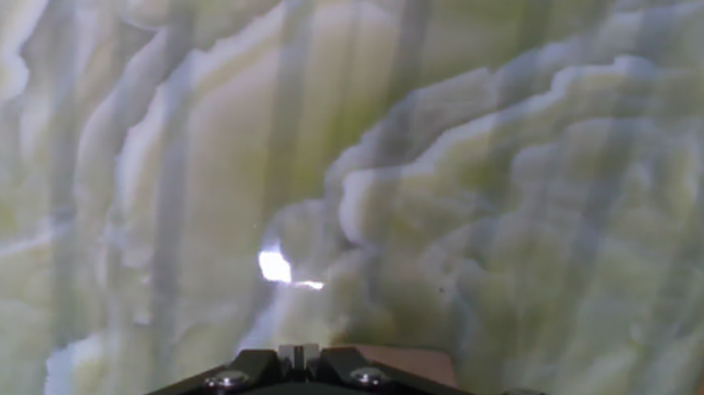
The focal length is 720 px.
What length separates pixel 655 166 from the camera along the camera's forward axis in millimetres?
265

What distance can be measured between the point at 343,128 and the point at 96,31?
0.298ft

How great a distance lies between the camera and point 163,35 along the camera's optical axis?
9.39 inches

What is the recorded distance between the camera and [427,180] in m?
0.27

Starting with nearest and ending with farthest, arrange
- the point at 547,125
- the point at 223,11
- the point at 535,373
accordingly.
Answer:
the point at 223,11
the point at 547,125
the point at 535,373

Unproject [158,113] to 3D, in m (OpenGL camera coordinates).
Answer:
(-0.069, 0.030, -0.251)

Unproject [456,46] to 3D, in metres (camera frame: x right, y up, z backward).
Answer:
(0.035, 0.051, -0.243)

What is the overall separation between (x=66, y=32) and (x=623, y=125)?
0.640 ft

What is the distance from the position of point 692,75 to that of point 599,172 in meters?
0.04

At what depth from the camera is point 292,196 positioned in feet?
0.87

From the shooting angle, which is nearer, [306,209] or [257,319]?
[306,209]

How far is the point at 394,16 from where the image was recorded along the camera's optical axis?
0.24m

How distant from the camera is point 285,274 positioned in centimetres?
28.1

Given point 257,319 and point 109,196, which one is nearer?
point 109,196

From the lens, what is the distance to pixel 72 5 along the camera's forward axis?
0.23 metres

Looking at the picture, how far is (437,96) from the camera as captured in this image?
0.25 m

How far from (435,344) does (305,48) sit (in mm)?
132

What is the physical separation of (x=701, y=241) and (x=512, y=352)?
8.3 cm

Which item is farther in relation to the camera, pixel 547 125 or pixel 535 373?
pixel 535 373

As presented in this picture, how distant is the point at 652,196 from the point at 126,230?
19.5 centimetres

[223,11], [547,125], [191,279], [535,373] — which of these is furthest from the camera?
[535,373]

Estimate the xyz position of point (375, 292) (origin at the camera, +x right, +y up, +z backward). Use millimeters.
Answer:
(9, -37, -285)

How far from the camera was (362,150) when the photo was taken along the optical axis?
0.26 m
